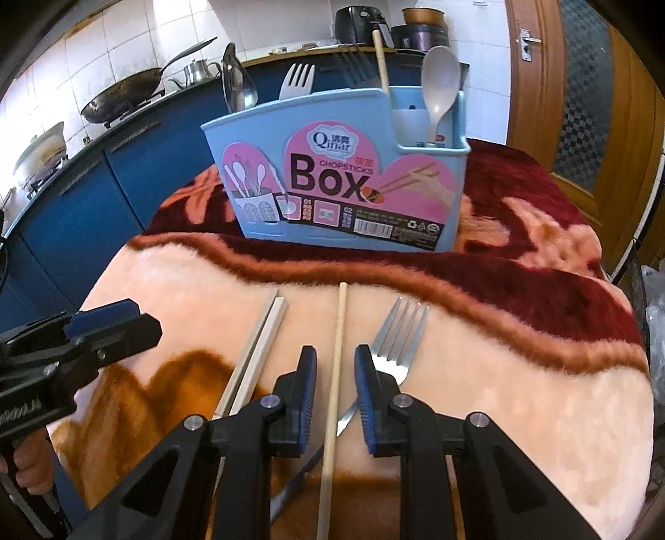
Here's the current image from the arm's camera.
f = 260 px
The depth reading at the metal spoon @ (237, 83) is 15.3 cm.
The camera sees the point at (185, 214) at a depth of 28.3 cm.
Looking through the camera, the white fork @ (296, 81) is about 15.5 cm away.
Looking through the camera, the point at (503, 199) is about 20.8 cm away.
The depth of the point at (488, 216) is 19.5 cm.
